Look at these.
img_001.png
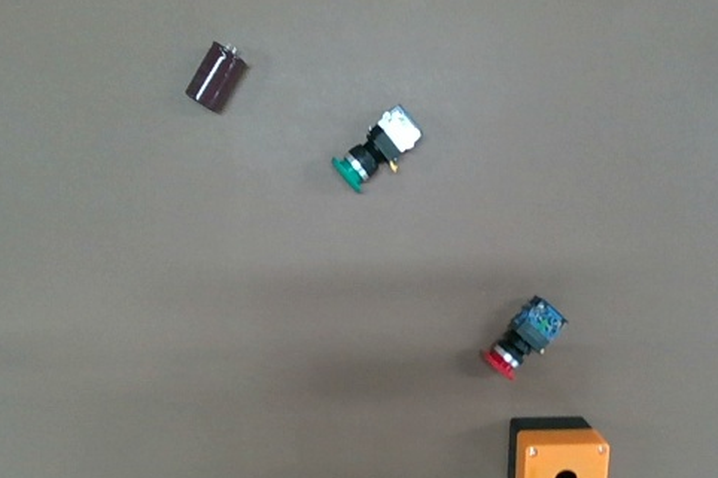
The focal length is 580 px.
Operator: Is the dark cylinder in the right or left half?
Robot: left
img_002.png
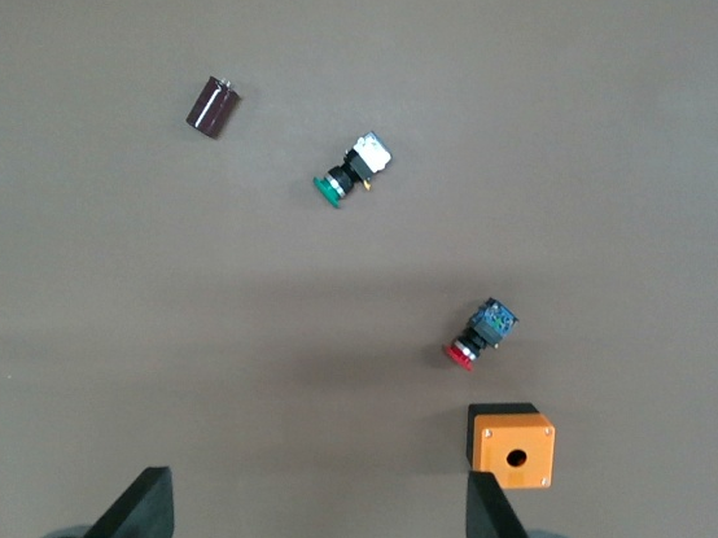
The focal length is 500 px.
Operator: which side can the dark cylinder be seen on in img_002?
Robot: left
